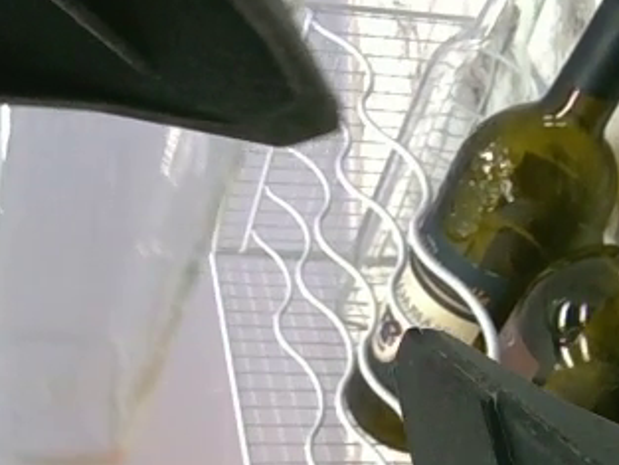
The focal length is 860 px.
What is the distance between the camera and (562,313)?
349 mm

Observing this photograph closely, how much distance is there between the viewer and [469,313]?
42.7 cm

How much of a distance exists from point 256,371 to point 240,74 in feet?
1.988

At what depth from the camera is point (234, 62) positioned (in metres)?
0.143

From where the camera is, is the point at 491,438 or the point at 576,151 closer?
the point at 491,438

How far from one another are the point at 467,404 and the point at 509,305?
30.6cm

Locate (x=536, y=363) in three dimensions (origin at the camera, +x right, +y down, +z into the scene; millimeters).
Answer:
(88, 51, 350)

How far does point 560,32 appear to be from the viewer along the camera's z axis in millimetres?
486

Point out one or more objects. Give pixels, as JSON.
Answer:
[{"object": "clear wine bottle", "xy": [80, 291]}]

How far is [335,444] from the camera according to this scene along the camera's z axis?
748 millimetres

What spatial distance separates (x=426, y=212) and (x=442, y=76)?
0.192 meters

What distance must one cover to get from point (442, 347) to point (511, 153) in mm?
278

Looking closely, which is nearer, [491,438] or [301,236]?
[491,438]

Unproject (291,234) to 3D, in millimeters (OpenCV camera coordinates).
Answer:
(-16, 2, 665)

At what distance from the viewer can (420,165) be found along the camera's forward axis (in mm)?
613

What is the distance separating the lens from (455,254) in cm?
42.0

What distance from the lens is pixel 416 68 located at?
0.658m
